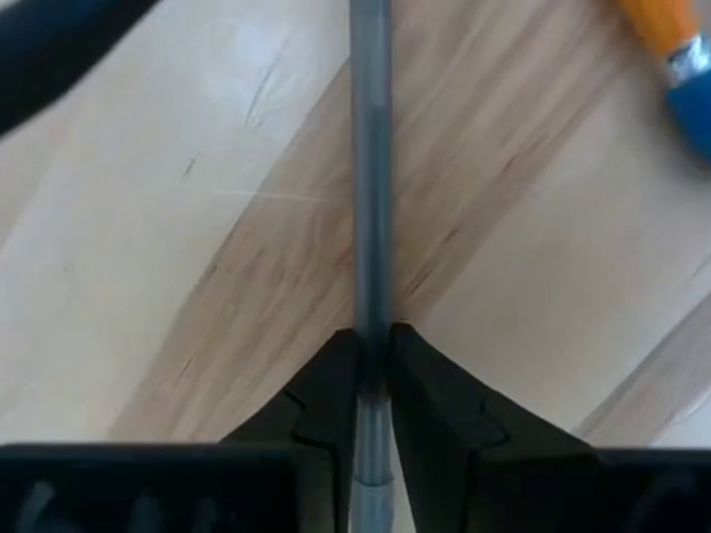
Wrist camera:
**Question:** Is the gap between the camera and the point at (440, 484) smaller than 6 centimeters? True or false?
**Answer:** false

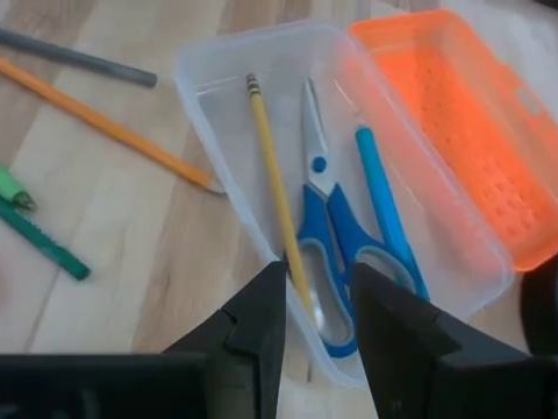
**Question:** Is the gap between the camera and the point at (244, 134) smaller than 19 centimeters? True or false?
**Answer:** false

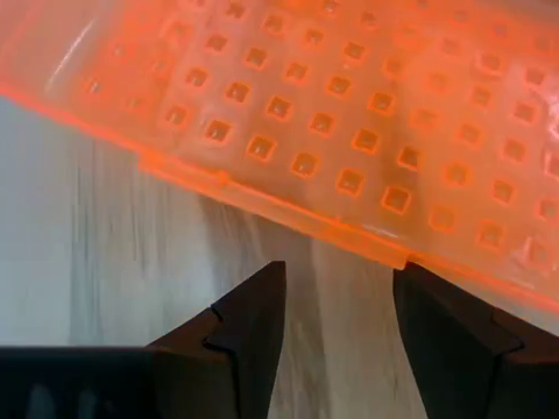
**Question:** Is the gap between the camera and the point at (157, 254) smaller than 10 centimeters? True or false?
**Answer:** false

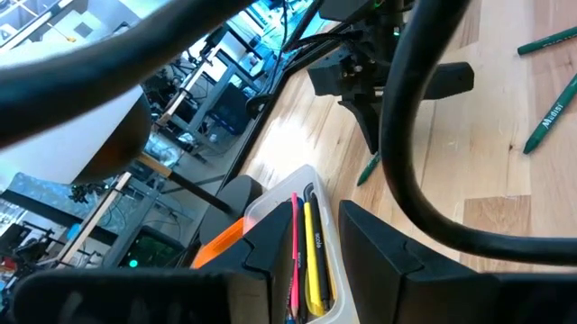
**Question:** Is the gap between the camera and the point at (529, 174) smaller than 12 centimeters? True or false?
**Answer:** false

